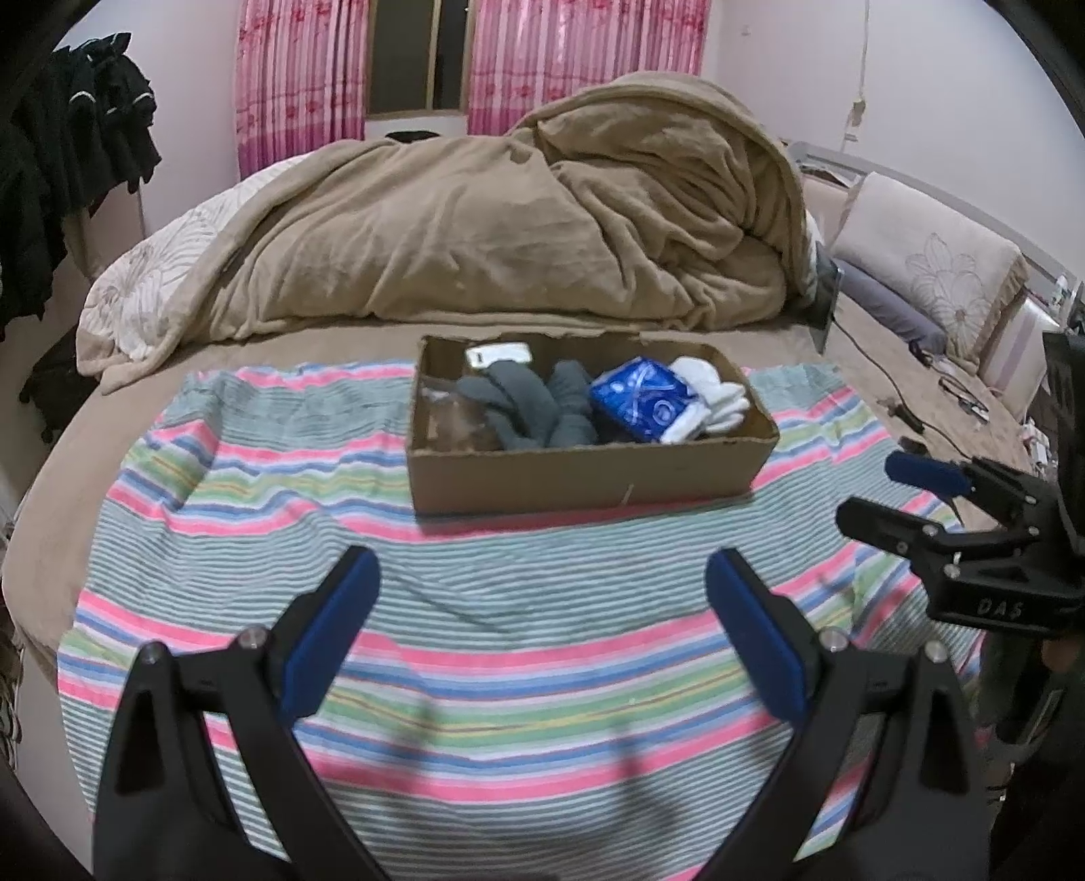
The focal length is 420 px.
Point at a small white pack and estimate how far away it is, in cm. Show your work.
Location: (499, 354)
Endpoints: (466, 359), (530, 350)
Apparent size = sqrt((530 - 466)^2 + (359 - 350)^2) = 65 px
Actual size: about 4.7 cm
Distance from the camera = focal length * actual size / apparent size = 420 * 4.7 / 65 = 30.4 cm
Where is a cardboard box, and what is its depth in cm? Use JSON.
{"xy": [584, 468], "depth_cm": 24.8}
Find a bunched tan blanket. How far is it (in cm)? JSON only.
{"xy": [543, 224], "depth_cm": 48.2}
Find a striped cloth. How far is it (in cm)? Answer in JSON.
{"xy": [475, 665], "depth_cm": 20.8}
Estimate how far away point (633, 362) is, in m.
0.299
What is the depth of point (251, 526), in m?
0.246
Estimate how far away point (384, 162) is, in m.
0.568
